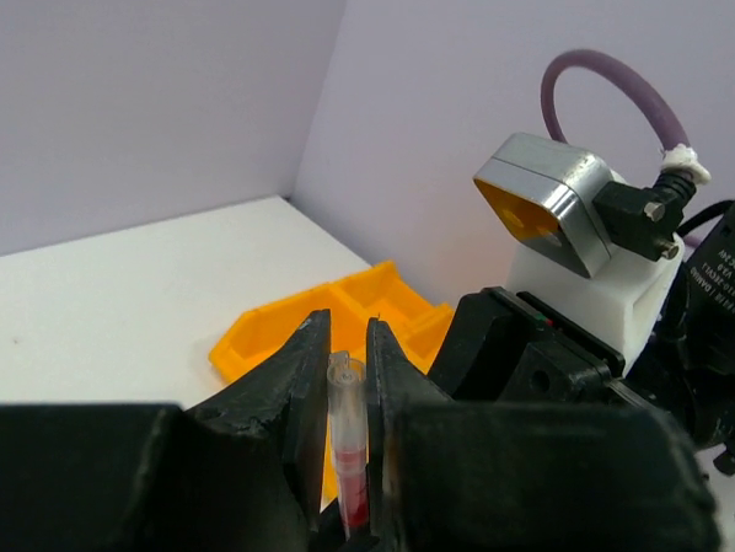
[request] I'm trying to figure out how much farther back the surface at (727, 332) is than the surface at (631, 194). Any idea? I need it in m.
[reply] It's 0.044 metres deeper.
[request] Give the depth of the surface at (26, 469) relative to the camera. I need it in m.
[reply] It's about 0.032 metres away.
[request] Tell me the depth offset from the surface at (565, 215) to the surface at (98, 203). I need it in m.
[reply] The surface at (98, 203) sits 0.518 metres further back.
[request] The surface at (536, 76) is how far from the camera? I need it in m.
[reply] The camera is 0.662 metres from the surface at (536, 76).
[request] distance from camera to the surface at (81, 226)? I need it in m.
[reply] Roughly 0.657 metres from the viewpoint.
[request] Kindly provide the distance between the surface at (727, 332) and the surface at (631, 194). I need it in m.
[reply] Best guess: 0.087 metres.
